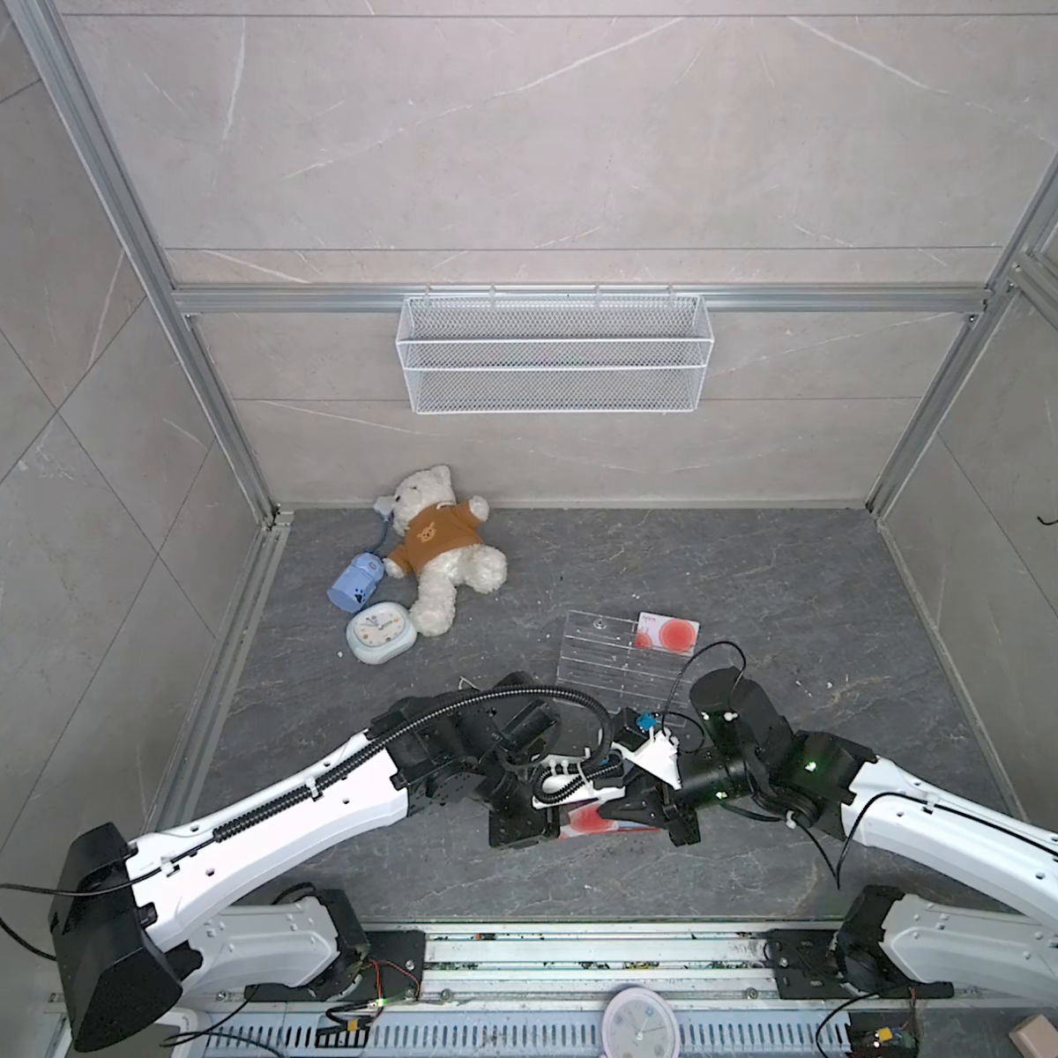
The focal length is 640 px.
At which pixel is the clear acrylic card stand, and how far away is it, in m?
(599, 647), 0.969 m
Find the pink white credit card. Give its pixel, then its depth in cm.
(653, 631), 94.4 cm
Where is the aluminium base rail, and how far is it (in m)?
(473, 992), 0.743 m
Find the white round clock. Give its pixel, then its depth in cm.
(637, 1022), 69.8 cm
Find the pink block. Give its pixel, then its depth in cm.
(1037, 1037), 69.0 cm
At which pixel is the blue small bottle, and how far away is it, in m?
(353, 589), 1.046 m
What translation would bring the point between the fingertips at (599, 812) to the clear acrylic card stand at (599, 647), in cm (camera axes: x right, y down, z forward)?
2.3, -14.9, 25.7
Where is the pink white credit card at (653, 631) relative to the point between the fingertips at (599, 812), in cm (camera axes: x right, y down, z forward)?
10.0, -17.6, 23.1
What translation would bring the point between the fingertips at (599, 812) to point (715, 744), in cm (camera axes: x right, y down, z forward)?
11.0, -9.6, -7.3
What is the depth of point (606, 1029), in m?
0.689
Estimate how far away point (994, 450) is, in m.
0.976
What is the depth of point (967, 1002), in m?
0.729
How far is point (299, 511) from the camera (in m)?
1.240
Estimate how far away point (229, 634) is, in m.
1.102
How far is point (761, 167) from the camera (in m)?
0.816
